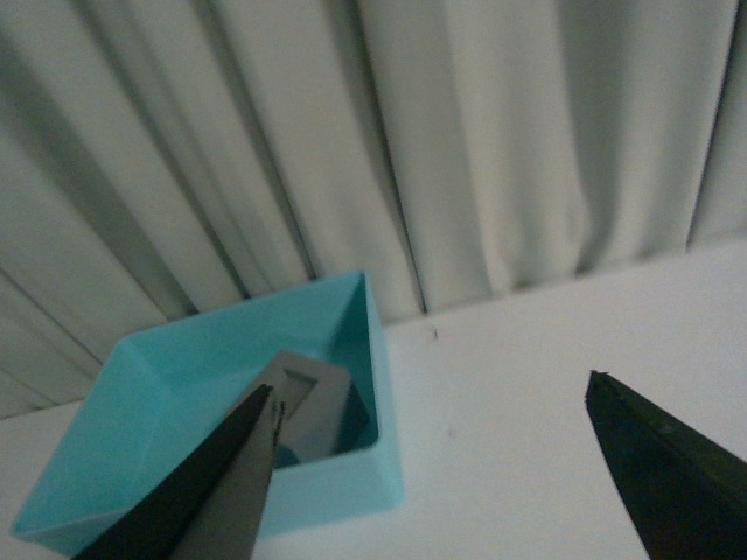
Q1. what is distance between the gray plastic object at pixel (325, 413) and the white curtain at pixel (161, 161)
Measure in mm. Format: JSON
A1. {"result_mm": 282}

